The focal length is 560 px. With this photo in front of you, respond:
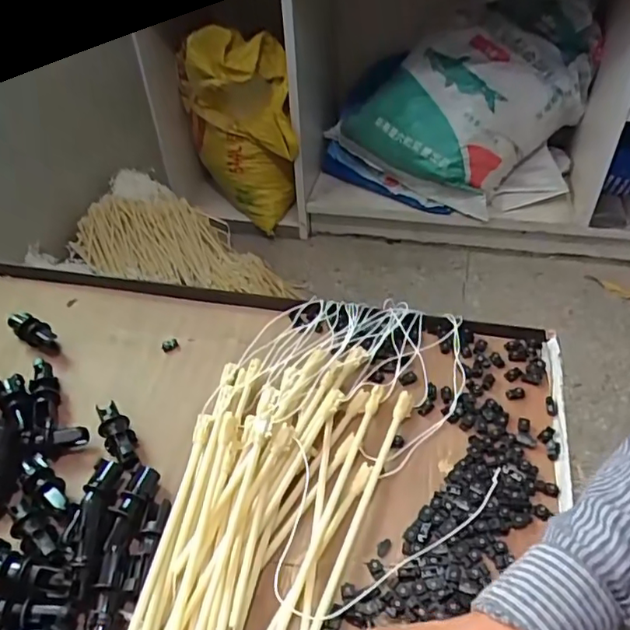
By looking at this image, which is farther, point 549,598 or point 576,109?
point 576,109

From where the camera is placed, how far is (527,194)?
1544 mm

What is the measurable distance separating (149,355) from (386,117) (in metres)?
1.142

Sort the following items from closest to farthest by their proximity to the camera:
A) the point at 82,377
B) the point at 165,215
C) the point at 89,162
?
the point at 82,377 → the point at 165,215 → the point at 89,162

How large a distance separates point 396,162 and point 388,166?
0.043 meters

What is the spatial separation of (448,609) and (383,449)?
0.393ft

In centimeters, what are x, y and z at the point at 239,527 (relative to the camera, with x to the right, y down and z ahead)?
(-5.2, 14.7, 38.4)

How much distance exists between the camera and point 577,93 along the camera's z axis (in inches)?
58.27

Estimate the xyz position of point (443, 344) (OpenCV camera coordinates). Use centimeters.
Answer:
(11.6, 2.6, 50.2)

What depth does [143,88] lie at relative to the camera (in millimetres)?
1596

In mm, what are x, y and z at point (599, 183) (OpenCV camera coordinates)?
(758, -350, 1481)

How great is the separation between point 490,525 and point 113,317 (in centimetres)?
39.8

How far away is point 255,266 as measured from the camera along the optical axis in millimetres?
1325

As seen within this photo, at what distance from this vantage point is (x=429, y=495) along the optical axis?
0.412m

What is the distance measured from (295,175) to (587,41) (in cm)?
83.5

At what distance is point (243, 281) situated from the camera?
126.2cm

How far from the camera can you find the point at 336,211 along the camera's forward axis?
1.623 meters

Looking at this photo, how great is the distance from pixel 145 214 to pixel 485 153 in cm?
89.1

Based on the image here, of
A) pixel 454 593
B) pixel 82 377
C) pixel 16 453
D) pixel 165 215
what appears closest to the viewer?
pixel 454 593

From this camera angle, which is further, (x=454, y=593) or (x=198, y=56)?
(x=198, y=56)

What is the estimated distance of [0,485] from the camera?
42.1 cm

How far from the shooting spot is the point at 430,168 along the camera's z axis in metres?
1.471

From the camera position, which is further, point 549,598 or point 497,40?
point 497,40
